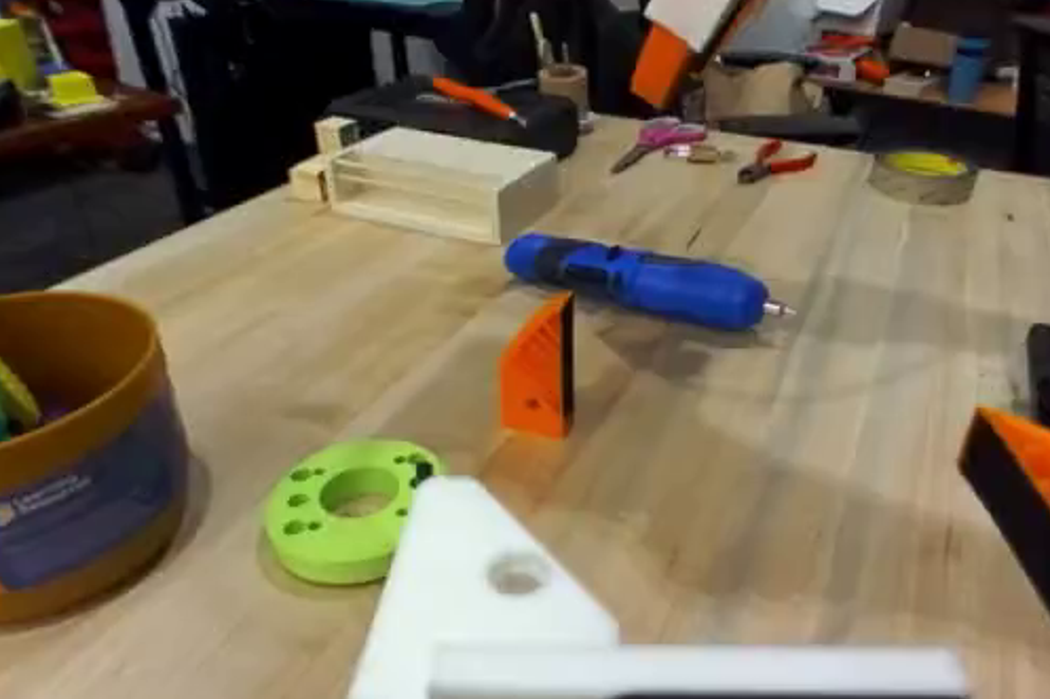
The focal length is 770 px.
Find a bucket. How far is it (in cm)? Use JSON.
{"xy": [49, 450], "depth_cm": 29.3}
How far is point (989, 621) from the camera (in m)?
0.348
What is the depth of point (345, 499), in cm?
39.4
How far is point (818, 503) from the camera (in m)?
0.410
